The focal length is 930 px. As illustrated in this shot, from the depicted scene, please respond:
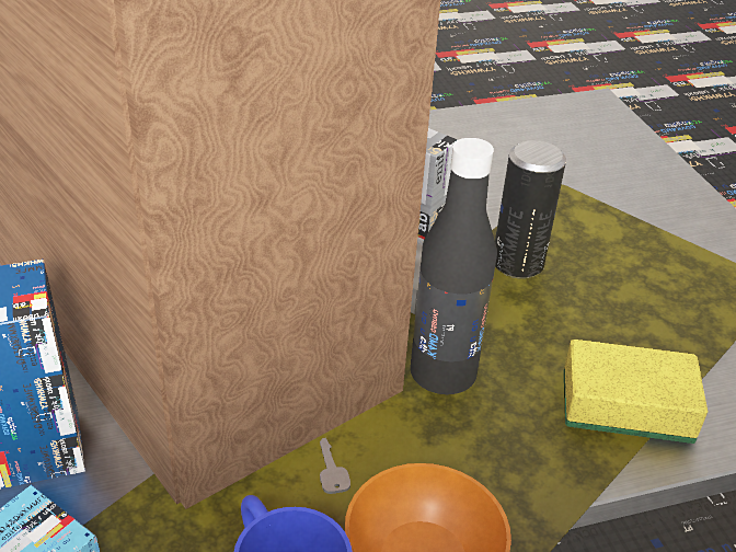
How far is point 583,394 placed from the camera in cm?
76.7

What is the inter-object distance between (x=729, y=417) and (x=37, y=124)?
61.1cm

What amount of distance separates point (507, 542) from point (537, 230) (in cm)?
34.5

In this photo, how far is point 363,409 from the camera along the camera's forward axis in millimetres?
790

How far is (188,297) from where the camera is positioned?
58.9cm

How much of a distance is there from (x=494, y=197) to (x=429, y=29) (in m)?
0.48

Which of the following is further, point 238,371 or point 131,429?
point 131,429

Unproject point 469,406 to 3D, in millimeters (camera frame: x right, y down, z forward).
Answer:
(87, 113, 804)

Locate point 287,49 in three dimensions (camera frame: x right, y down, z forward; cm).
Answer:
(-4.6, -13.0, 53.4)

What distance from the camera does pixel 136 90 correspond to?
0.48 metres

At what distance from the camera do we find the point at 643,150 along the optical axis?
115.1cm

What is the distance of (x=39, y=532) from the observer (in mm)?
652

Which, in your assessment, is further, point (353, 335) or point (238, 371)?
point (353, 335)

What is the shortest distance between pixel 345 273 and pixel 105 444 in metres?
0.26

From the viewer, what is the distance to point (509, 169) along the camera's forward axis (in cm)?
87.9

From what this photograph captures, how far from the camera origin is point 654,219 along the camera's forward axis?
1037mm

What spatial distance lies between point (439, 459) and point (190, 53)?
0.41 m

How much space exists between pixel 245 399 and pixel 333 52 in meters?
0.27

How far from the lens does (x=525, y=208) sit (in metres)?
0.89

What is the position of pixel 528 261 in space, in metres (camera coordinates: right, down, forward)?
(0.158, -0.015, 0.924)
